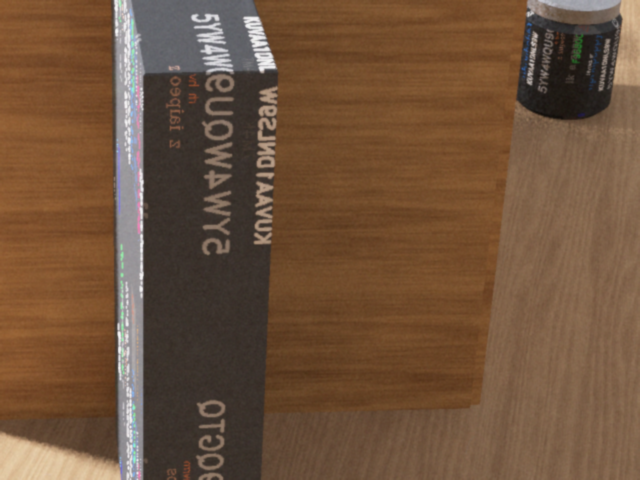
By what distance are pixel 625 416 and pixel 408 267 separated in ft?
0.548

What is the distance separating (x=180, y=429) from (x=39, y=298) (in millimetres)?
230

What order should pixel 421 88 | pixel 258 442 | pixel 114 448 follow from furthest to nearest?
pixel 114 448 → pixel 421 88 → pixel 258 442

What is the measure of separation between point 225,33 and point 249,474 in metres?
0.199

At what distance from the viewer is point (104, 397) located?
0.996 meters

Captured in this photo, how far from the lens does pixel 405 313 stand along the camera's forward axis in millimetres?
989

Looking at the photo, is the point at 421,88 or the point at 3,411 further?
the point at 3,411

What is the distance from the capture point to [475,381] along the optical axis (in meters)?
1.023

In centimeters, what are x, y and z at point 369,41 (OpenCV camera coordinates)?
(2.5, -10.2, 90.1)

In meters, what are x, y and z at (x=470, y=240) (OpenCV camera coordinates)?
(0.083, 0.000, 0.969)

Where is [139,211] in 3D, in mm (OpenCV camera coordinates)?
(-74, -12, 716)

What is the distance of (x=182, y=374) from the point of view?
739mm

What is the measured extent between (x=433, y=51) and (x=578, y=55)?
17.63 inches

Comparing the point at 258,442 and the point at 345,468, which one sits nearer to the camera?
the point at 258,442

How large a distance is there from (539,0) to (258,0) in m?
0.492

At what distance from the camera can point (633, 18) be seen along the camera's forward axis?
1.549 m

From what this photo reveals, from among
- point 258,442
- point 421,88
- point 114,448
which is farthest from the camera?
point 114,448

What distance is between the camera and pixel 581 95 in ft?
4.429

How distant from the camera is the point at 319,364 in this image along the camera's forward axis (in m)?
1.001

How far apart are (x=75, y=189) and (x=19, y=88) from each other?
0.065 metres

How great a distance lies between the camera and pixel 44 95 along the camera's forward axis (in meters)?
0.896

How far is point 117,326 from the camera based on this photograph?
923 mm

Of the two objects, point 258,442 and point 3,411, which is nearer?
point 258,442
